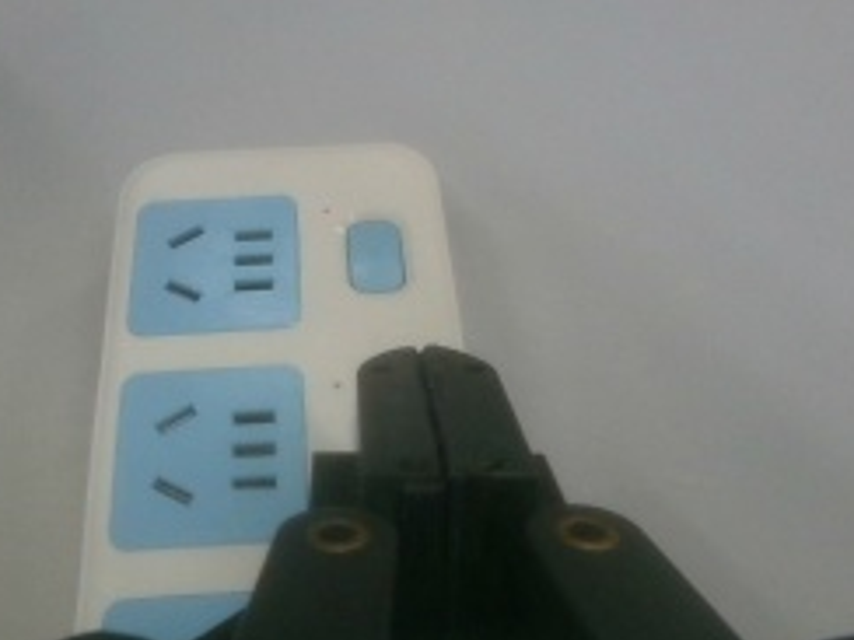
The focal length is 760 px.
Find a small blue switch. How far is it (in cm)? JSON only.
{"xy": [372, 257], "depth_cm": 15.8}
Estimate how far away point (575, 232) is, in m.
0.197
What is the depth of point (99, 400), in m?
0.142
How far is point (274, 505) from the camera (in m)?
0.132
